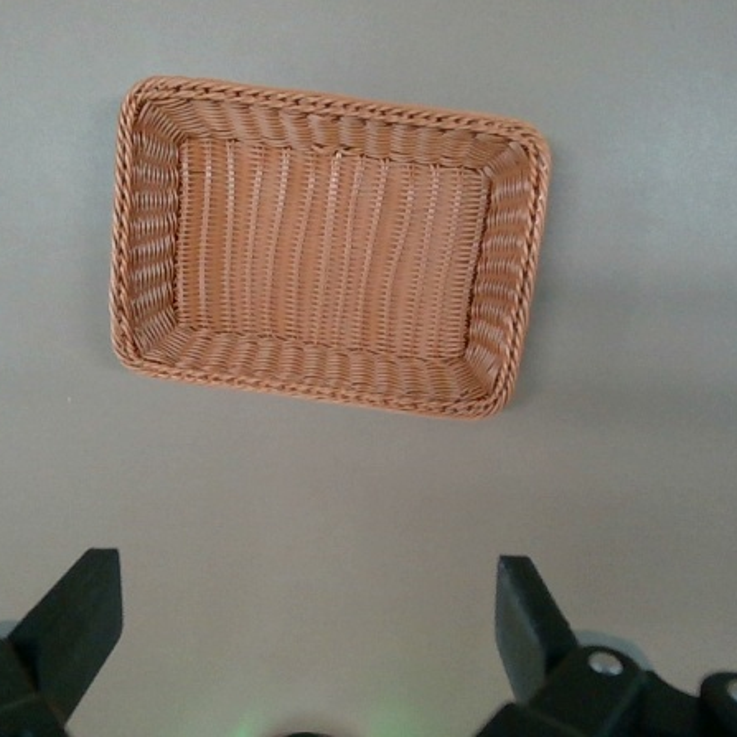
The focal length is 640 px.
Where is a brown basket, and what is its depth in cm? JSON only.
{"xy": [320, 246], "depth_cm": 57.2}
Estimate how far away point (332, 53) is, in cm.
54.2
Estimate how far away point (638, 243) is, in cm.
56.5
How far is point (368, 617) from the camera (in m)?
0.648
